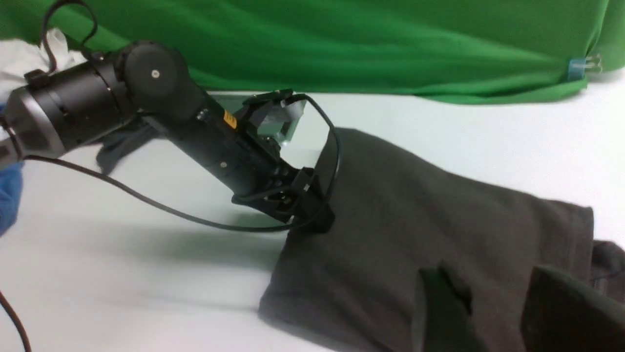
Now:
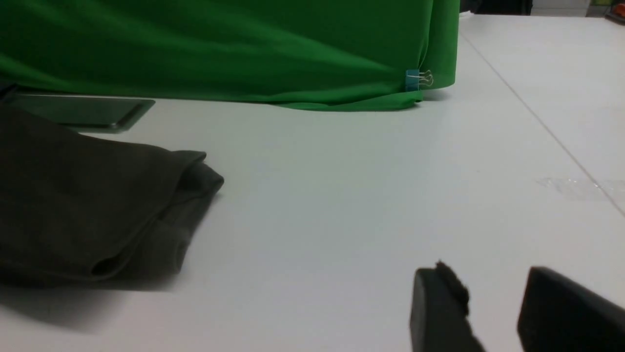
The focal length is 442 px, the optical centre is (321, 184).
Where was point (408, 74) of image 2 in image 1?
[572, 63]
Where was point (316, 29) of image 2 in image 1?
[469, 24]
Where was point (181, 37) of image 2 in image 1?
[330, 40]
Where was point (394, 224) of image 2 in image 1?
hidden
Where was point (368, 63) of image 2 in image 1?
[526, 54]
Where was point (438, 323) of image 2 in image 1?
on the gripper
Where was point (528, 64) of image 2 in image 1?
out of view
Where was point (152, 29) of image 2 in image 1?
[303, 35]
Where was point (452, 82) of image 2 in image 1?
out of view
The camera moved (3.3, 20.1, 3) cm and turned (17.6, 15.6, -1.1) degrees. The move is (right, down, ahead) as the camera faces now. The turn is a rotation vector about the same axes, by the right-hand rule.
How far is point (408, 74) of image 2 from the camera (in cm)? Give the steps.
In image 1: (572, 63)
Lens distortion: small
Without the rotation = (572, 63) rotated by (-17.6, -15.6, 1.1) degrees = (426, 211)
Parallax in y = 211 - 74 = 137 px
Pixels from centre = 211 - 184 = 27 px
Depth = (focal length * move down - pixels from centre * move ahead) / parallax = (442 * 20.1 - 27 * 3) / 137 = (8884.2 - 81) / 137 = 8803.2 / 137 = 64.3 cm
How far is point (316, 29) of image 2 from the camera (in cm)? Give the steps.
In image 1: (469, 24)
Lens distortion: small
Without the rotation = (469, 24) rotated by (-17.6, -15.6, 1.1) degrees = (340, 172)
Parallax in y = 172 - 29 = 143 px
Pixels from centre = 172 - 184 = -12 px
Depth = (focal length * move down - pixels from centre * move ahead) / parallax = (442 * 20.1 - (-12) * 3) / 143 = (8884.2 - (-36)) / 143 = 8920.2 / 143 = 62.4 cm
